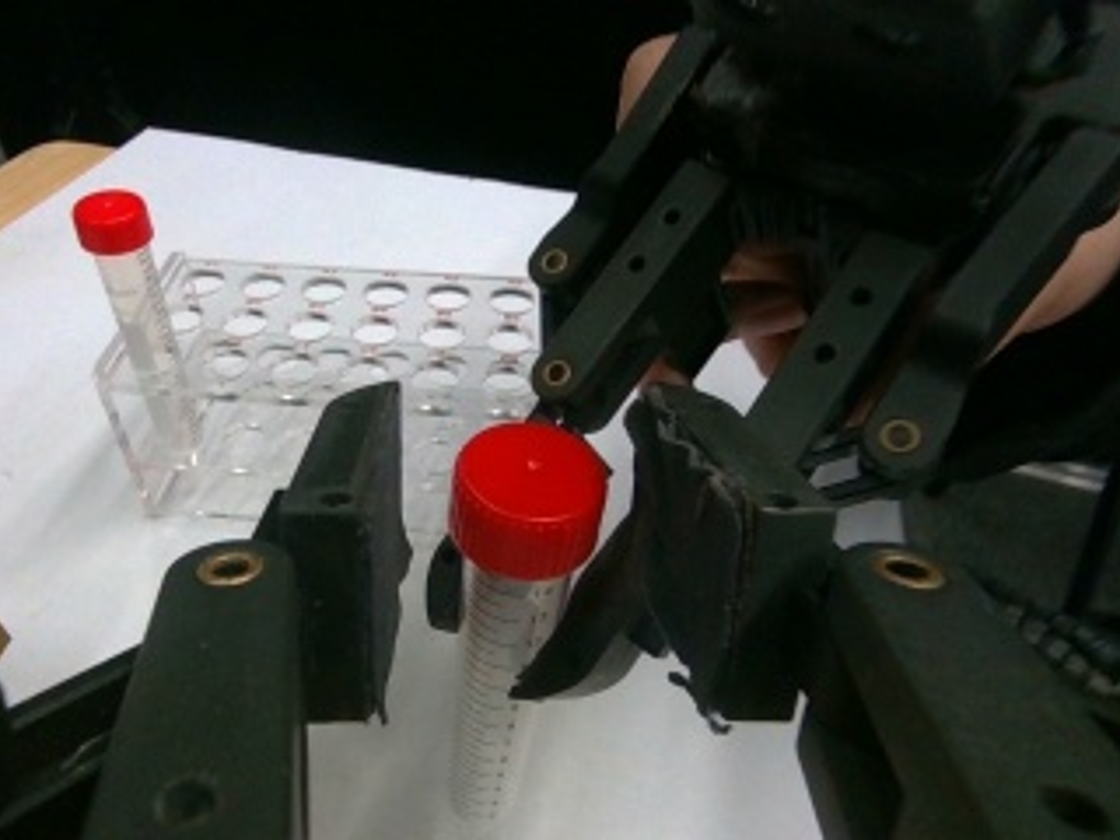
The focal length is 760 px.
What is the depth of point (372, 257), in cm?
44.0
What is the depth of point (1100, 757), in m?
0.048
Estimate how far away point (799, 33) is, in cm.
11.7
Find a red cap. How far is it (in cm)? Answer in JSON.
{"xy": [530, 470], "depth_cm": 10.3}
